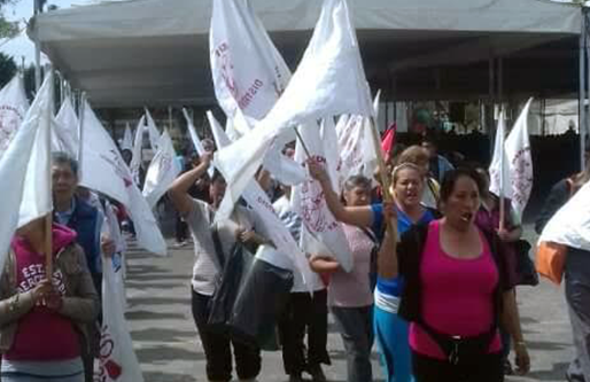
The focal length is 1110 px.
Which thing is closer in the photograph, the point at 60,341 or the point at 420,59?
the point at 60,341

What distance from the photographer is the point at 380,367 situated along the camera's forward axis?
8846mm

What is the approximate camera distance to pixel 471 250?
16.5 feet

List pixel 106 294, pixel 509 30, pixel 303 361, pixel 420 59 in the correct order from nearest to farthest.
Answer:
1. pixel 106 294
2. pixel 303 361
3. pixel 509 30
4. pixel 420 59

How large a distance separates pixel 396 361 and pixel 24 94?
16.4 feet

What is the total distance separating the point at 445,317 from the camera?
4972 mm

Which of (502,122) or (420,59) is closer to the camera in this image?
(502,122)

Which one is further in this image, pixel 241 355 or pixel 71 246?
pixel 241 355

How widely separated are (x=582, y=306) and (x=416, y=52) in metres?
17.7

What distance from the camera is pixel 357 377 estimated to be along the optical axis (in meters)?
6.98

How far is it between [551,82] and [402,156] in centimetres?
2925

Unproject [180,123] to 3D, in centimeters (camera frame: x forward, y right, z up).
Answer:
(6303, -646, 383)

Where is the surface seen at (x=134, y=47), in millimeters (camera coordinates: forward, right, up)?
(19616, -2817, 2524)

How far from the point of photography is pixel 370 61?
1032 inches

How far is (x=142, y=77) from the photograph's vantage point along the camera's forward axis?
2949 centimetres

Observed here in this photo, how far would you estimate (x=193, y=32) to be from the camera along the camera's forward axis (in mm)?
15710

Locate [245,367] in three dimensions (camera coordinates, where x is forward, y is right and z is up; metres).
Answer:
(6.51, -0.29, -1.03)

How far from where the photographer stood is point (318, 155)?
21.5 feet

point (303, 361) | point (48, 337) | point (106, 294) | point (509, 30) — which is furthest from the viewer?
point (509, 30)

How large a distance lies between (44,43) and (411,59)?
11.7m

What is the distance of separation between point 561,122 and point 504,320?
171ft

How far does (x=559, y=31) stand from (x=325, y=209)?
33.6 feet

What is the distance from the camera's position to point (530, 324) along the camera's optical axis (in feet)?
34.5
